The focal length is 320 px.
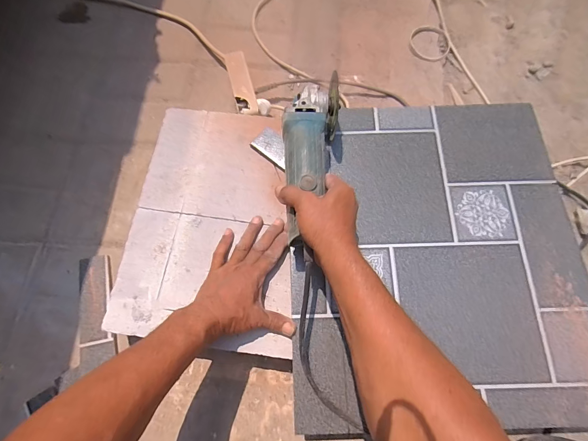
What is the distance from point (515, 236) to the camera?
19.51 inches

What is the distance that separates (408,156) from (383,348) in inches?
13.92

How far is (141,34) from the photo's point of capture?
2.471ft

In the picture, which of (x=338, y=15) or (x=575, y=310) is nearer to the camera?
(x=575, y=310)

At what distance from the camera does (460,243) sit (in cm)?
49.4

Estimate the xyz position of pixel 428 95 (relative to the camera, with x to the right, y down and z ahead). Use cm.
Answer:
(28.2, -26.2, 67.3)

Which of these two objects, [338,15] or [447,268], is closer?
[447,268]

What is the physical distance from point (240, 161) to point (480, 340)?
46.1cm

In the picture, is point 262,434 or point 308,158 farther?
point 262,434

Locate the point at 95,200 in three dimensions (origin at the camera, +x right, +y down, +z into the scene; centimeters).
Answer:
(-38.5, -3.8, 62.5)

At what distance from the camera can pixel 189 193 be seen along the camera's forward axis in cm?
54.7

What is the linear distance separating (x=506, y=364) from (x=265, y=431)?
0.37m

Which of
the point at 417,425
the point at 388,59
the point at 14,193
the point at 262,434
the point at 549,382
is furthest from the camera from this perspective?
the point at 388,59

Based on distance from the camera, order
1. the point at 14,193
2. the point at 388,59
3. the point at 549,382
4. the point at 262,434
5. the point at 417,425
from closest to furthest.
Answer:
the point at 417,425, the point at 549,382, the point at 262,434, the point at 14,193, the point at 388,59

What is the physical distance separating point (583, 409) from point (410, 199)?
0.36 metres

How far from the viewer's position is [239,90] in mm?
644

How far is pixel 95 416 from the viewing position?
10.57 inches

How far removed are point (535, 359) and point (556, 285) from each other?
0.11 m

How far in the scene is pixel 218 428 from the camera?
0.51 metres

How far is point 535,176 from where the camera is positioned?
52.0 cm

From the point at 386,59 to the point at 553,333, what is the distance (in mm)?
607

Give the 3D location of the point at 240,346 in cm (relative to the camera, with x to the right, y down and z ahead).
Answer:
(-7.7, 18.5, 47.0)

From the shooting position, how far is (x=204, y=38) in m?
0.73
